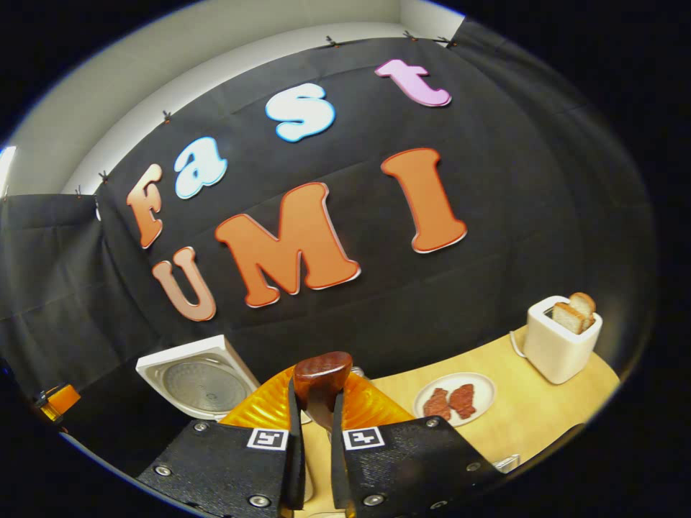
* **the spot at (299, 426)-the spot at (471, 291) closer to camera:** spot at (299, 426)
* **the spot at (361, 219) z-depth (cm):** 58.5
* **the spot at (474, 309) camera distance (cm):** 59.2
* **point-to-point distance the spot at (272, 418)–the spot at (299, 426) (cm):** 1.4
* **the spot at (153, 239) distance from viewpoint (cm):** 66.7
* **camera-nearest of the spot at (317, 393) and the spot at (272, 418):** spot at (272, 418)
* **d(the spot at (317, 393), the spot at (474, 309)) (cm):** 63.9
